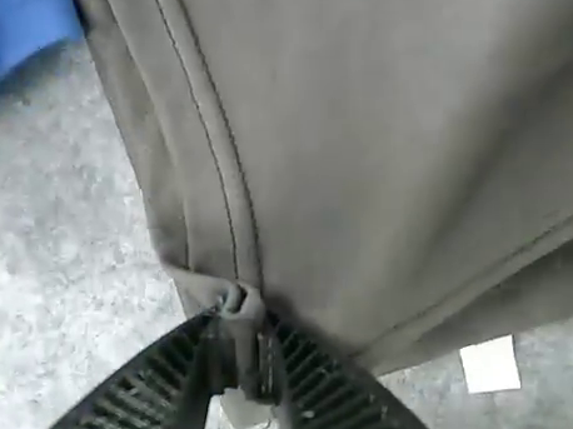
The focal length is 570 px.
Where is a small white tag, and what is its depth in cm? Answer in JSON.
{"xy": [489, 360], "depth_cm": 16.5}
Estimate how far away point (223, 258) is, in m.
0.145
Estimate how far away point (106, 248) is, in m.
0.167
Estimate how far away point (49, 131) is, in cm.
16.3
